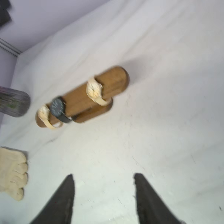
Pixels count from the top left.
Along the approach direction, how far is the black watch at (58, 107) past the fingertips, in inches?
That'd be 7.8 inches.

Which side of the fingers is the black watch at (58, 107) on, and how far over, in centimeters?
10.7 centimeters left or so.

